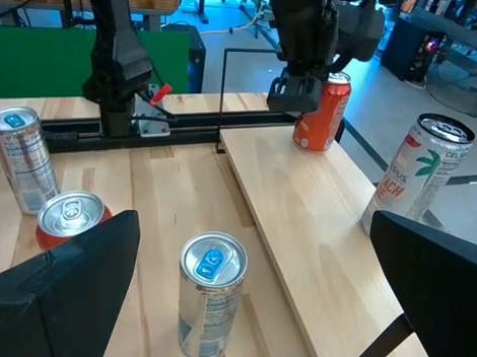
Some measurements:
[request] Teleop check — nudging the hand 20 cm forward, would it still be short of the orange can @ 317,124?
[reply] yes
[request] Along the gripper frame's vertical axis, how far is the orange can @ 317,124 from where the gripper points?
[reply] down by 5.5 cm
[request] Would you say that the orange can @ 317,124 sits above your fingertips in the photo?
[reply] yes
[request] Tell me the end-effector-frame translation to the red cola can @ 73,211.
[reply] left by 15.1 cm, down by 7.9 cm, forward by 16.4 cm
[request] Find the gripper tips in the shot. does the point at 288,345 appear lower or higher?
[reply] lower
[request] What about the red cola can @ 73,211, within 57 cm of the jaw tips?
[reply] yes
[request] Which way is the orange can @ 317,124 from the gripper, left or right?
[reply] right
